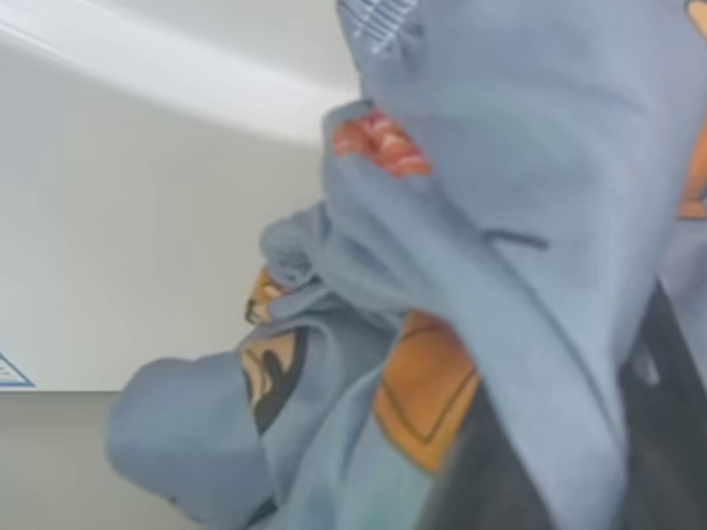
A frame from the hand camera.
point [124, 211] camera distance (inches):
12.2
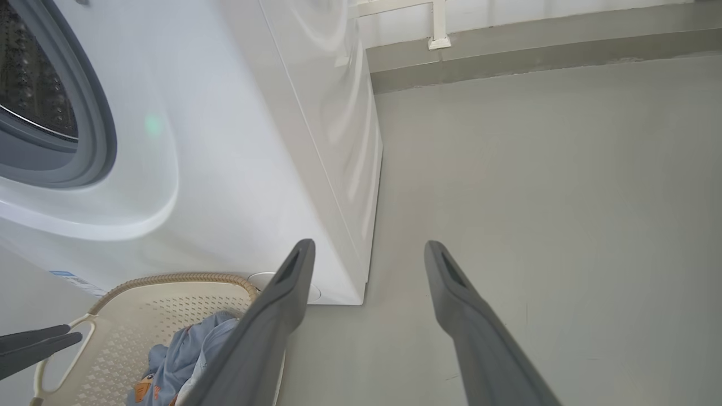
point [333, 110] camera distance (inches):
12.7
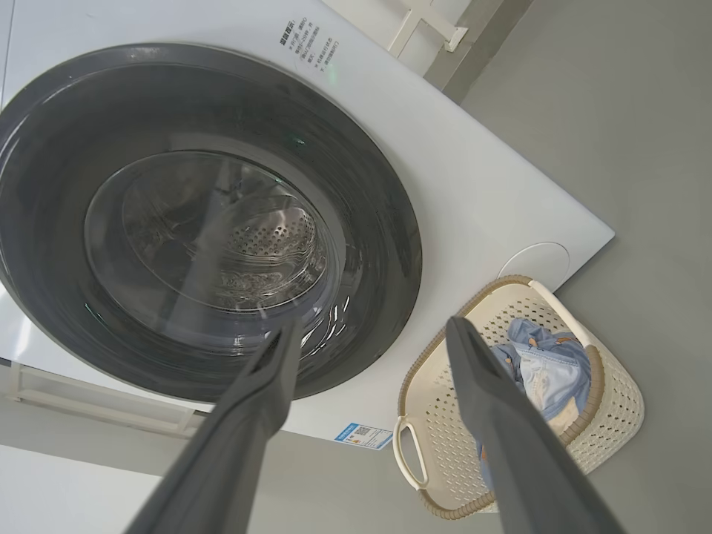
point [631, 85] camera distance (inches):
22.3
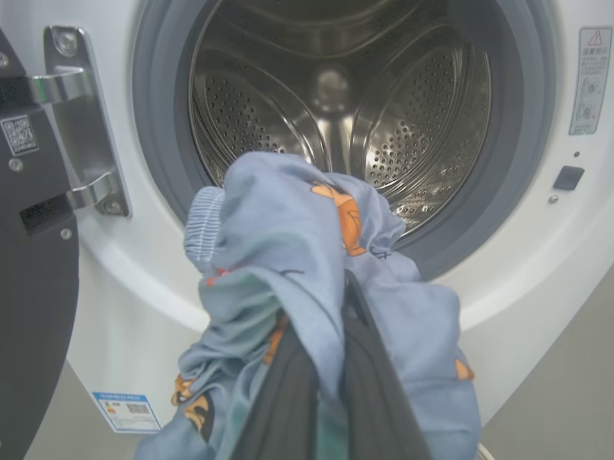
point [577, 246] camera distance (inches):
10.9
